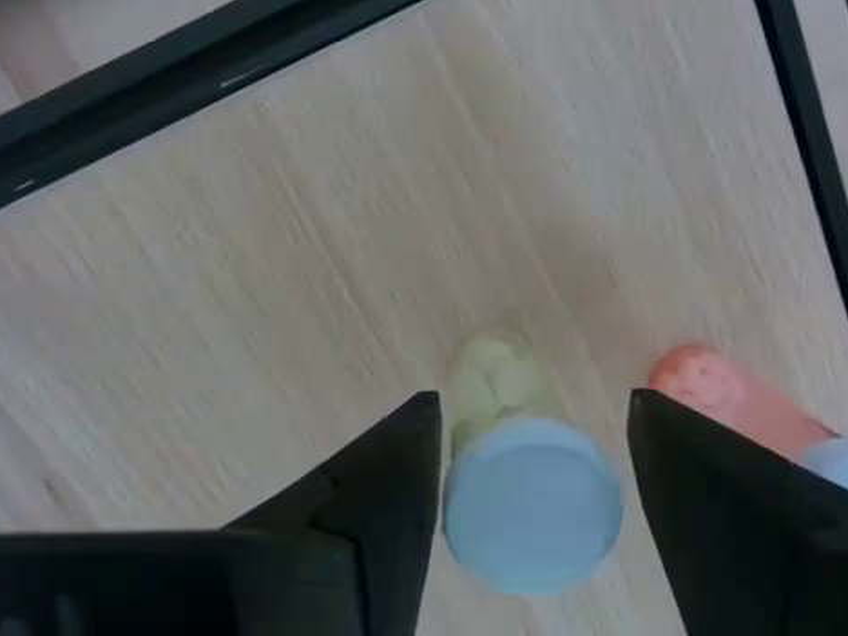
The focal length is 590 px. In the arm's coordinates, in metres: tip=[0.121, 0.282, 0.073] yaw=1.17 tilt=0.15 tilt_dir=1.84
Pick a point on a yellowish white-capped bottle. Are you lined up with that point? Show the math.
Yellowish white-capped bottle: pixel (519, 482)
Spot straight below the gripper: (534, 418)
Offset right in the image ≈ -0.007 m
Offset up in the image ≈ 0.002 m
Image right, in the arm's axes = (cos(yaw), sin(yaw)) = (cos(1.17), sin(1.17)) = (0.390, 0.921)
Image up, in the arm's axes = (-sin(yaw), cos(yaw)) = (-0.921, 0.390)
Move = offset right × image right + offset up × image up = -0.007 × (0.390, 0.921) + 0.002 × (-0.921, 0.390) = (-0.005, -0.006) m
New position = tip + move = (0.121, 0.282) + (-0.005, -0.006) = (0.116, 0.276) m
Length of the move = √((-0.005)² + (-0.006)²) = 0.008 m
Lined up (within 0.02 m)? 0.008 < 0.02, so yes
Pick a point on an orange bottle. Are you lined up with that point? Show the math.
Orange bottle: pixel (747, 410)
Spot straight below the gripper: (534, 418)
Offset right in the image ≈ 0.059 m
Offset up in the image ≈ -0.013 m
Image right, in the arm's axes = (cos(yaw), sin(yaw)) = (cos(1.17), sin(1.17)) = (0.390, 0.921)
Image up, in the arm's axes = (-sin(yaw), cos(yaw)) = (-0.921, 0.390)
Move = offset right × image right + offset up × image up = 0.059 × (0.390, 0.921) + (-0.013) × (-0.921, 0.390) = (0.035, 0.049) m
New position = tip + move = (0.121, 0.282) + (0.035, 0.049) = (0.156, 0.331) m
Length of the move = √(0.035² + 0.049²) = 0.060 m
Lined up (within 0.02 m)? 0.060 ≥ 0.02, so no
